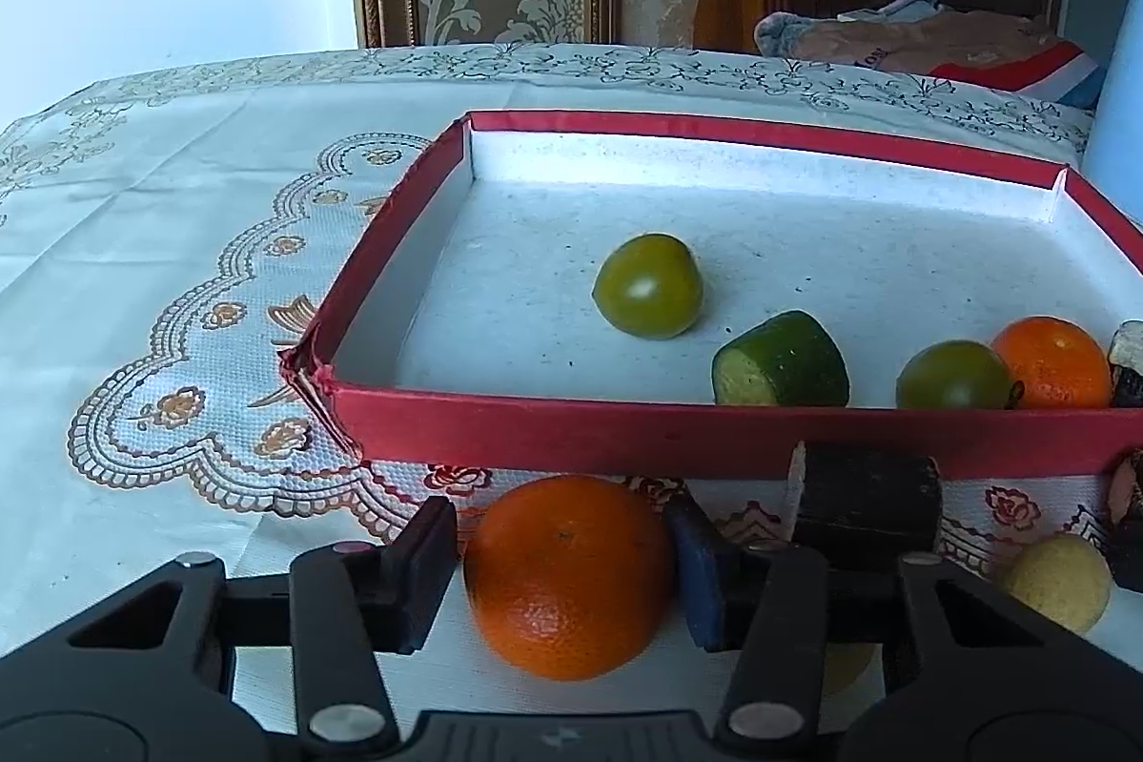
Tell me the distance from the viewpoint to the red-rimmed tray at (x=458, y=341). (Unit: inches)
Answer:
Approximately 9.3in
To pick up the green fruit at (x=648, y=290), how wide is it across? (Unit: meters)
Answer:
Approximately 0.034m
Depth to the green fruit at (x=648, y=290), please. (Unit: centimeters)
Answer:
Approximately 22.3cm
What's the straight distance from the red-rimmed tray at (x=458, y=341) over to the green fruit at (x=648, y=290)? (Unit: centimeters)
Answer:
Approximately 6.5cm
